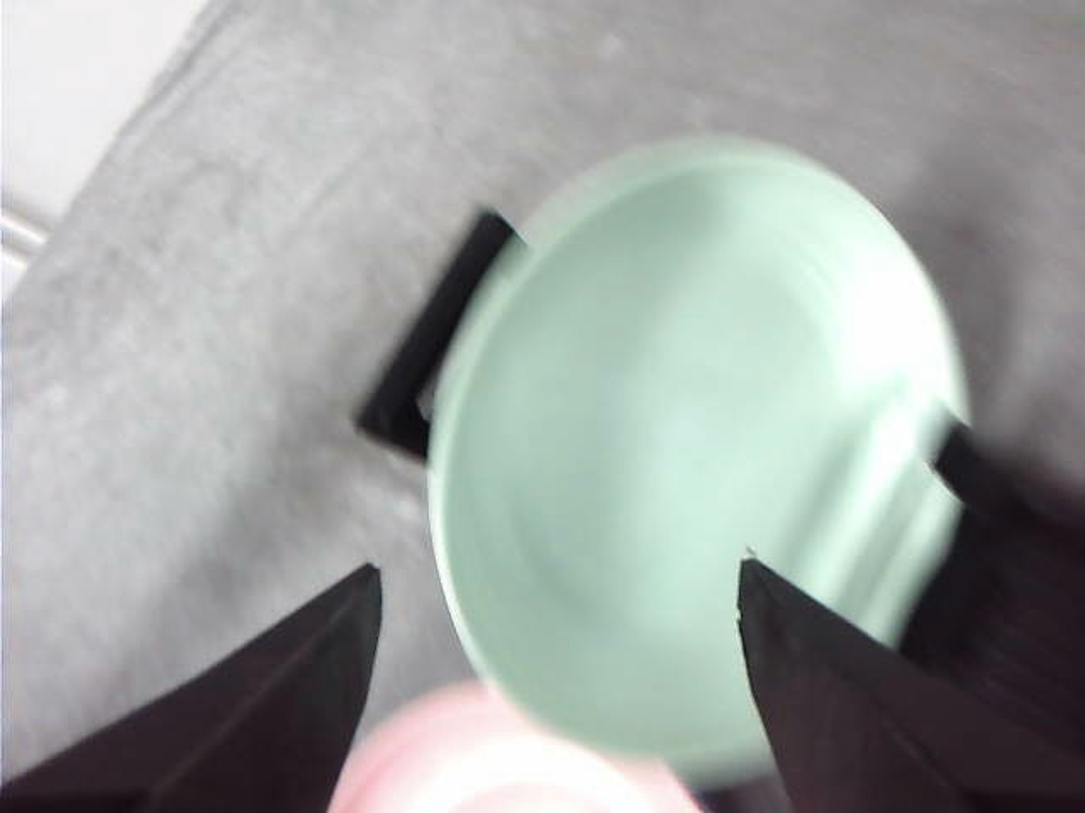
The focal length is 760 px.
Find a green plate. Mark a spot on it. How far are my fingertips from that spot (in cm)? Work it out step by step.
Where the fingertips would meet: at (562, 587), depth ≈ 12.3 cm
Green plate: at (695, 441), depth ≈ 27.1 cm
Forward = object depth − fingertip depth = 27.1 − 12.3 = 14.8 cm
Right of the fingertips ≈ 4.9 cm
Down from the fingertips ≈ -1.6 cm
Total distance = √(forward² + right² + down²) = √(14.8² + 4.9² + (-1.6)²) = 15.7 cm
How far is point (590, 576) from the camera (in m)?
0.262
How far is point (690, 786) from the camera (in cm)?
30.8
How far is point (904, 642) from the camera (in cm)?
26.2
